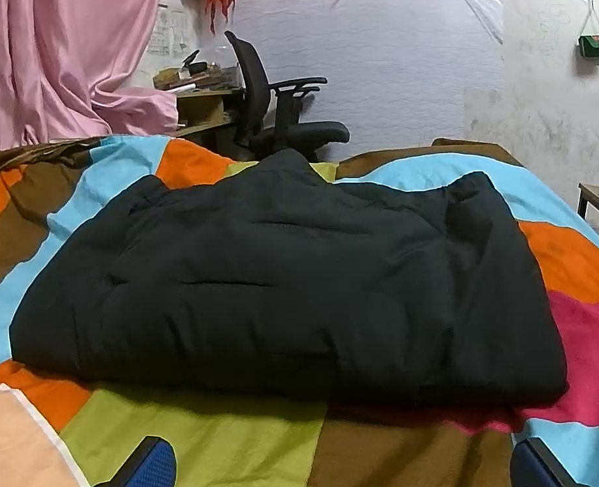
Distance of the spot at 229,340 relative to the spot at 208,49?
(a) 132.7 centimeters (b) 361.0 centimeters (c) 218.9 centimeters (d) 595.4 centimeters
c
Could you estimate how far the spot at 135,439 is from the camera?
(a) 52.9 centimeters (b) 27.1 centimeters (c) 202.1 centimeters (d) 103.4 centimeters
b
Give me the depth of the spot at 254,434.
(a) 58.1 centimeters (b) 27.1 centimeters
b
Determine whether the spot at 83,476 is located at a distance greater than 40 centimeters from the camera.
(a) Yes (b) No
b
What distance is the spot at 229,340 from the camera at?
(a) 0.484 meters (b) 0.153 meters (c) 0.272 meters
c
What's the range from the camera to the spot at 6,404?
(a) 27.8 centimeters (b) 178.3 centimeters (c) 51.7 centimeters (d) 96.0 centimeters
a
